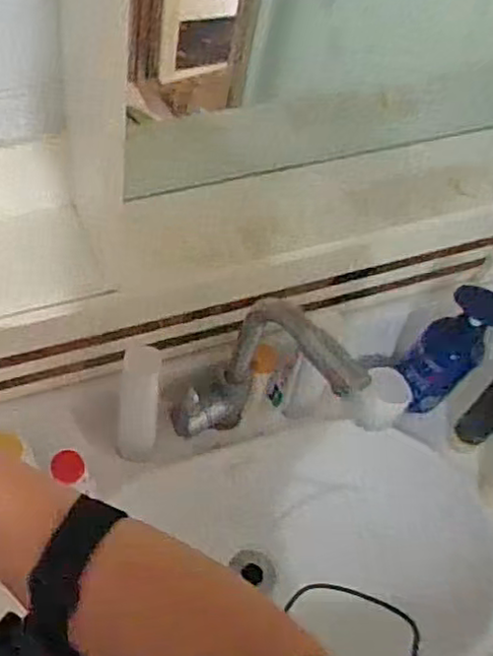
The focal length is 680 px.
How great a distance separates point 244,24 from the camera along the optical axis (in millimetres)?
1712

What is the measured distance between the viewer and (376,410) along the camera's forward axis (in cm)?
89.8

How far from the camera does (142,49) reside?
8.386ft

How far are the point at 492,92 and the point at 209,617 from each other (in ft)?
3.089

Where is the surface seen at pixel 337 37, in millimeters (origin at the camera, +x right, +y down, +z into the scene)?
(161, -554, 1402)

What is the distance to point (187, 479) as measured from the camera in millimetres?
826

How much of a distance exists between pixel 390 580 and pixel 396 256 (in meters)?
0.452

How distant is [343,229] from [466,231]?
332 mm

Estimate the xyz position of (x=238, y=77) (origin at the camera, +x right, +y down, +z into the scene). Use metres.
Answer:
(-0.038, -0.630, 1.798)

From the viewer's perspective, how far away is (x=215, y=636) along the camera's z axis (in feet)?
1.096

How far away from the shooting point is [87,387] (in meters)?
0.719

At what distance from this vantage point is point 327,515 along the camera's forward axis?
97.8 cm

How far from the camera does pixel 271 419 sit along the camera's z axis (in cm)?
88.0

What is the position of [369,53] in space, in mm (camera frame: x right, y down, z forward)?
(209, -494, 1332)

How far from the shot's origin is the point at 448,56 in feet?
3.774
